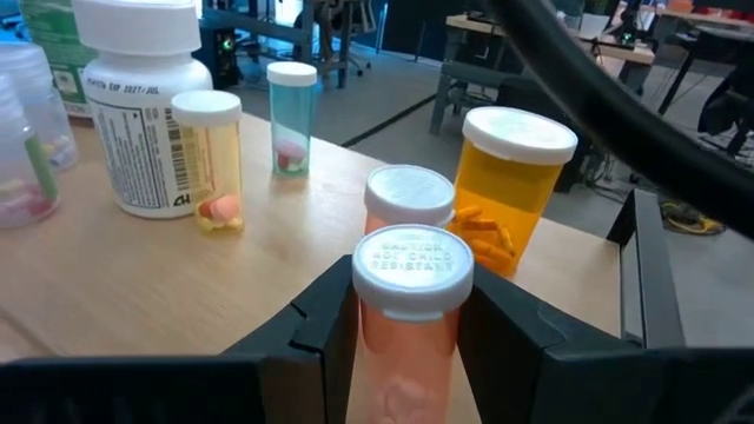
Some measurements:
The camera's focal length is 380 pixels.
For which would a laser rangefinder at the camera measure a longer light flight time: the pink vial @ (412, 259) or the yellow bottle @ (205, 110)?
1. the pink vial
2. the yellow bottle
2
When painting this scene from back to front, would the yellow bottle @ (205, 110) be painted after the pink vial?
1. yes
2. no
2
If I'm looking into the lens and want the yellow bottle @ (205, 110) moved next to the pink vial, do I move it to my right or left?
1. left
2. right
1
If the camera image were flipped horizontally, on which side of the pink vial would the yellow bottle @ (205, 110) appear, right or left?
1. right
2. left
1
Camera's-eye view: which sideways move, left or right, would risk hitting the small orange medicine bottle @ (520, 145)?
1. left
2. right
2
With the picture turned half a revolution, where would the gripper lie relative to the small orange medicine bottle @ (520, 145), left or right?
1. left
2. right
2
